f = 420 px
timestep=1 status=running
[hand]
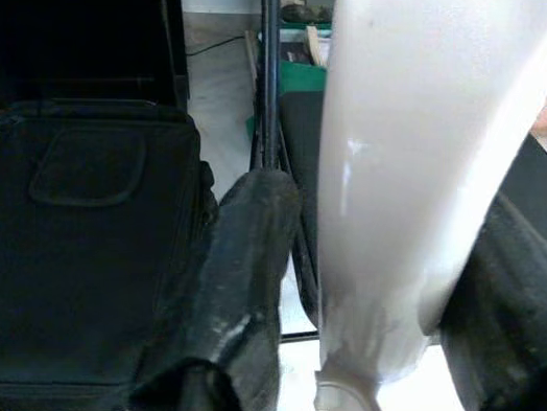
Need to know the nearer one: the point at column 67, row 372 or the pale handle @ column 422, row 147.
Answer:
pale handle @ column 422, row 147
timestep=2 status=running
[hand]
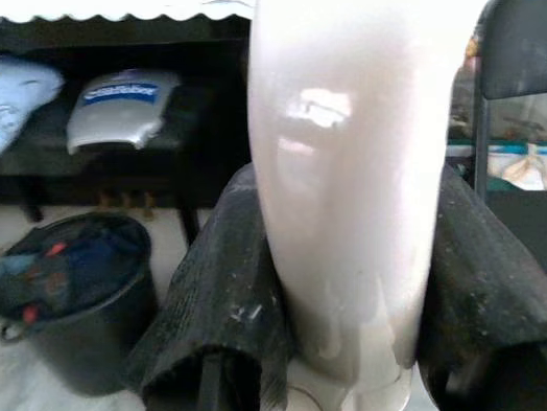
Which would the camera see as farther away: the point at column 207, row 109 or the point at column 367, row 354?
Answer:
point at column 207, row 109
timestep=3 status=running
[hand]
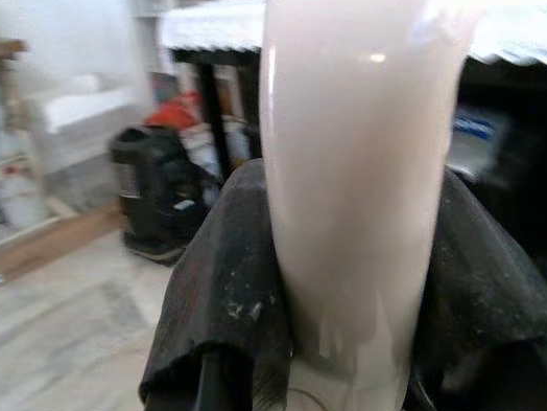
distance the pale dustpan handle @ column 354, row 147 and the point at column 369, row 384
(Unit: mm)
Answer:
37
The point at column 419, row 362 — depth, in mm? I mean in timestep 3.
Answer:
65
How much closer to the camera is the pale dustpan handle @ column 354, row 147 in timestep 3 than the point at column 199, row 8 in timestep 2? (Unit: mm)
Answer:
556
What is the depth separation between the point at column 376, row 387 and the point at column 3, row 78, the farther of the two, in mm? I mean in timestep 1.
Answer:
762
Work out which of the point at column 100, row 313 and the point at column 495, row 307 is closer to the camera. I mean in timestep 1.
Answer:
point at column 495, row 307
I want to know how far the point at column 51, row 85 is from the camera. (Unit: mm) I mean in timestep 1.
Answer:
863
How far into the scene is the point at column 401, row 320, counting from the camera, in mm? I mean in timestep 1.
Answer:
71
